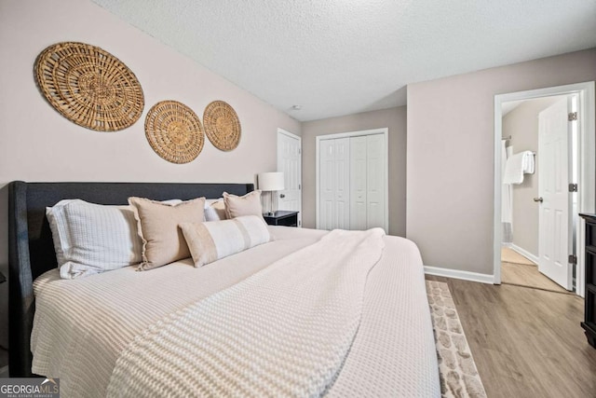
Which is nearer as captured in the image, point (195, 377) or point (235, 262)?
point (195, 377)

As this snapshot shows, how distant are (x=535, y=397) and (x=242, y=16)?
305cm

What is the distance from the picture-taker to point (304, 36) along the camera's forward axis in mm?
1999

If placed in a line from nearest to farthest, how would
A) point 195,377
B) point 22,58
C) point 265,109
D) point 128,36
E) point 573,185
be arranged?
point 195,377 < point 22,58 < point 128,36 < point 573,185 < point 265,109

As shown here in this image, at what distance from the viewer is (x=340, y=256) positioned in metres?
1.37

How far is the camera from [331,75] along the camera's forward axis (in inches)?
106

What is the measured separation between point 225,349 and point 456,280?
10.0 ft

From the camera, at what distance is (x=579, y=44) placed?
7.04 feet

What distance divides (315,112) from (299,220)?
80.6 inches

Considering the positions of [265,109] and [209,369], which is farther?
[265,109]

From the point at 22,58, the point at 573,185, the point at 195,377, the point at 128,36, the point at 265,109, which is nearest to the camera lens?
the point at 195,377

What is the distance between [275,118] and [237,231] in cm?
262

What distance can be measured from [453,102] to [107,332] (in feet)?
11.9

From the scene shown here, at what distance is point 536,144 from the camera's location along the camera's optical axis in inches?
134

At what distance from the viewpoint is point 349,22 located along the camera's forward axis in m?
1.83

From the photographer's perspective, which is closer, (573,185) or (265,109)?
(573,185)

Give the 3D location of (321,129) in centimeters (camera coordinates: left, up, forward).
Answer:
(-47, 137, 443)

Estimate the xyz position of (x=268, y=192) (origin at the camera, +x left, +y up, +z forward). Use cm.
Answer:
(47, 10, 360)

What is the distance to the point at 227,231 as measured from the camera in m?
1.58

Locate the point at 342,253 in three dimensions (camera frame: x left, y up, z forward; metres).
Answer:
(-0.28, -0.35, 1.44)

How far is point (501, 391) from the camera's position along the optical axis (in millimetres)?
1227

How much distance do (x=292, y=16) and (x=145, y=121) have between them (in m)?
1.48

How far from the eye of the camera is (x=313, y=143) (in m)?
4.49
